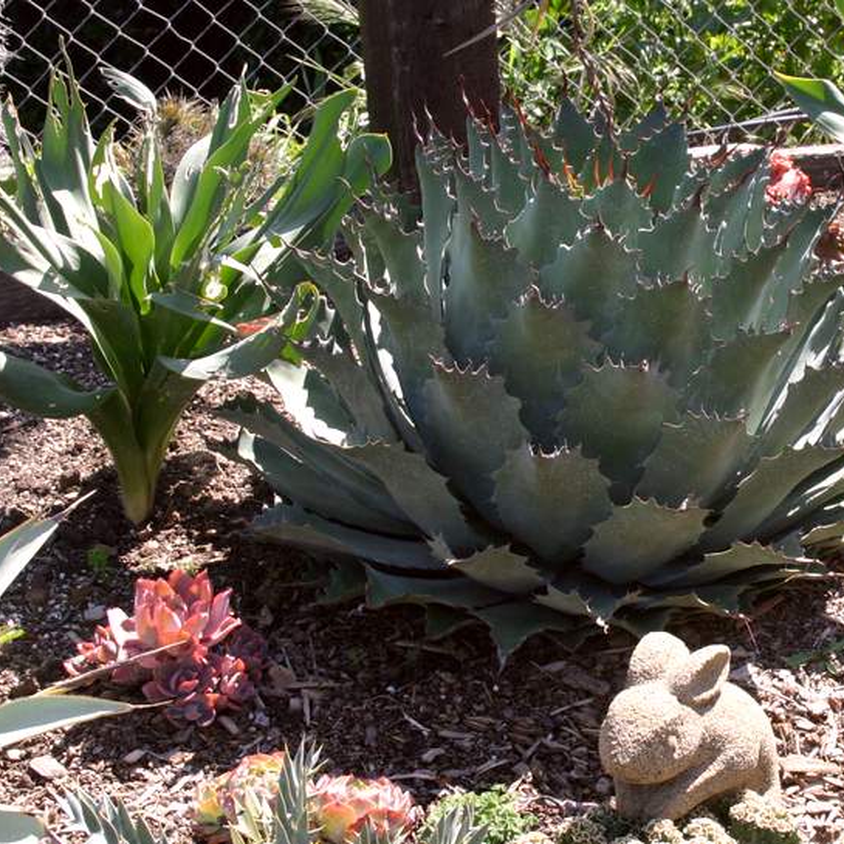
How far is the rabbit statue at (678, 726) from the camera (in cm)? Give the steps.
Opposite edges: (667, 631), (667, 820)
Physical size ≈ 27.4 cm
Size in pixels = 820 − 631 = 189 px
Focal length ≈ 1450 px
Distance = focal length × physical size / size in pixels = 1450 × 27.4 / 189 = 210.2 cm
